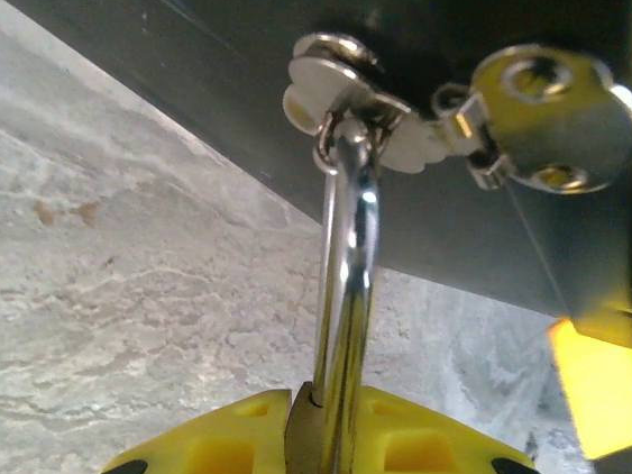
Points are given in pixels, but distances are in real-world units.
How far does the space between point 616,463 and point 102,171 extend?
0.189 metres

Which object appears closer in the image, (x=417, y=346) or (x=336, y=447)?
(x=336, y=447)

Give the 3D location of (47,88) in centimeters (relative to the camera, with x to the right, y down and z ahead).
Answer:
(-4.8, -2.7, 7.7)

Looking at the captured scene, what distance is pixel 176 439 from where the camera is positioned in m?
0.070

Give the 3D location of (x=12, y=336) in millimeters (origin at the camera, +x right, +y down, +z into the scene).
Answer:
(-58, 19, 81)

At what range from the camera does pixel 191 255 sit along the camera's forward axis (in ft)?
0.357

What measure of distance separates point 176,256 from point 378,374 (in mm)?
127

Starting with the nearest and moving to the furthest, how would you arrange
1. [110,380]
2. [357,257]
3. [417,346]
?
1. [357,257]
2. [110,380]
3. [417,346]

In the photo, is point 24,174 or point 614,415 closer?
point 24,174

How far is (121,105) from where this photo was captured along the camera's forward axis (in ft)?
0.288

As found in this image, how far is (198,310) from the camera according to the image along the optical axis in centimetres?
11.4

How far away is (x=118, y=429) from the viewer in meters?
0.102

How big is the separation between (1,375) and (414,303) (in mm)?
171

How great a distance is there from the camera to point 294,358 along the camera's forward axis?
5.92 inches

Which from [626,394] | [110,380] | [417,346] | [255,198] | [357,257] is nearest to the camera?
[357,257]

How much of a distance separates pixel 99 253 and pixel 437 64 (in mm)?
75

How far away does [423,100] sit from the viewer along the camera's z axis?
0.192 ft

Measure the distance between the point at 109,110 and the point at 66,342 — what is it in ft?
0.158

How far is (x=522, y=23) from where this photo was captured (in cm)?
4.4

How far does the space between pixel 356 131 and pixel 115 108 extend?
55 mm

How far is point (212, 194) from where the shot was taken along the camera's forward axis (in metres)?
0.110

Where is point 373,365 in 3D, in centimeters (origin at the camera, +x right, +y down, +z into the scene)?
(2.5, 5.7, 19.4)

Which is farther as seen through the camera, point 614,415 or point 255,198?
point 614,415
